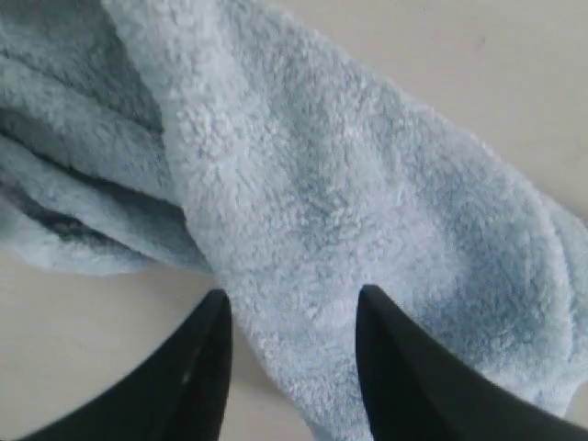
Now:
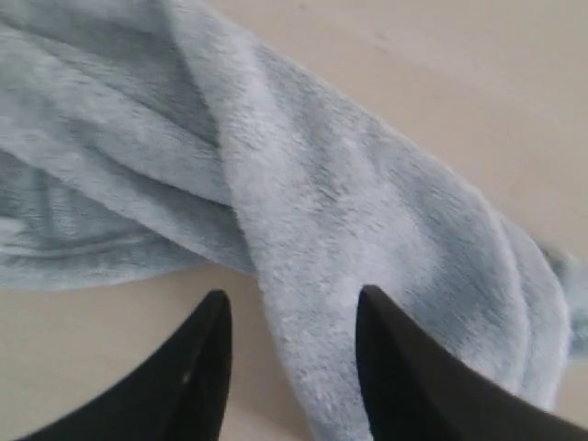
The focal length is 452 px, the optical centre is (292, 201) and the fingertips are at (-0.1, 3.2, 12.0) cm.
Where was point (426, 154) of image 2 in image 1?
[462, 136]
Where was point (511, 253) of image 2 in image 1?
[563, 264]
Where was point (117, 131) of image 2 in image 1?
[26, 116]
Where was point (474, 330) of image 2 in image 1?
[501, 348]
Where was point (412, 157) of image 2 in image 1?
[441, 145]
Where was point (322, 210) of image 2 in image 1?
[308, 227]
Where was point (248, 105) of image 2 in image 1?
[203, 94]
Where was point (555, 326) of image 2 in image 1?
out of view
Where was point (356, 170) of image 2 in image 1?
[358, 171]
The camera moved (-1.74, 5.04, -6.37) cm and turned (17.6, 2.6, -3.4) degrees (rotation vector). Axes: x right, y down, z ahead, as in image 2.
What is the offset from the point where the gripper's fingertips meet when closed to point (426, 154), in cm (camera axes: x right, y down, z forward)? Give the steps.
In image 1: (462, 136)
Lens distortion: small
Corrected for the turn = (462, 136) rotated by (-17.6, -2.6, 3.4) degrees = (439, 285)
Disparity in y = 285 - 154 = 131 px
Pixels from centre = 285 - 201 = 84 px
Depth = (focal length × move down - pixels from centre × move ahead) / disparity = (452 × 5.04 - 84 × (-6.37)) / 131 = (2278.08 - (-535.08)) / 131 = 2813.16 / 131 = 21.5 cm
Right of the camera = (x - centre x) × depth / focal length = (426 - 292) × 21.5 / 452 = 6.4 cm
Down from the camera = (y - centre y) × depth / focal length = (154 - 201) × 21.5 / 452 = -2.2 cm
Offset = (right, down, depth) - fingertips = (6.4, -2.2, 21.5) - (-0.1, 3.2, 12.0) = (6.5, -5.4, 9.5) cm
Between the fingers? no
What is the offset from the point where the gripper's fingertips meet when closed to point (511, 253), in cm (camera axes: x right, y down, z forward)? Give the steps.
In image 1: (563, 264)
Lens distortion: small
Corrected for the turn = (563, 264) rotated by (-17.6, -2.6, 3.4) degrees = (553, 430)
Disparity in y = 430 - 253 = 177 px
Pixels from centre = 430 - 201 = 229 px
Depth = (focal length × move down - pixels from centre × move ahead) / disparity = (452 × 5.04 - 229 × (-6.37)) / 177 = (2278.08 - (-1458.73)) / 177 = 3736.81 / 177 = 21.1 cm
Right of the camera = (x - centre x) × depth / focal length = (511 - 292) × 21.1 / 452 = 10.2 cm
Down from the camera = (y - centre y) × depth / focal length = (253 - 201) × 21.1 / 452 = 2.4 cm
Offset = (right, down, depth) - fingertips = (10.2, 2.4, 21.1) - (-0.1, 3.2, 12.0) = (10.3, -0.8, 9.1) cm
Between the fingers? no
